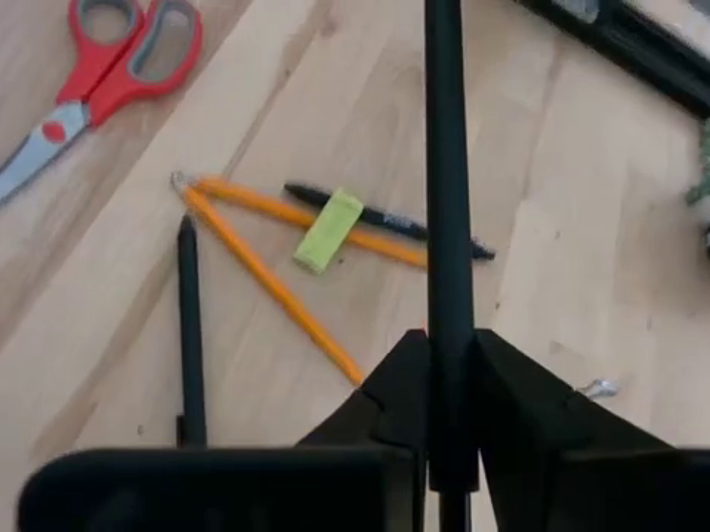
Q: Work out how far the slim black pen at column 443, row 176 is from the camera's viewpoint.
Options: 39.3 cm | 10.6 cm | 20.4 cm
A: 10.6 cm
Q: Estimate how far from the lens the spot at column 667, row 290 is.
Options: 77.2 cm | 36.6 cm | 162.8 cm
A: 36.6 cm
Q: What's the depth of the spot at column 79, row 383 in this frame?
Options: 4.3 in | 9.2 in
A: 9.2 in
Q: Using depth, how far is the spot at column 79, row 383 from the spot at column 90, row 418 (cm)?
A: 1.8 cm
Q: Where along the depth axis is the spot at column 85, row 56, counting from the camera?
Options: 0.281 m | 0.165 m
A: 0.281 m
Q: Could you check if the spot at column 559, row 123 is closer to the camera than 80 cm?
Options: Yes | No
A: Yes
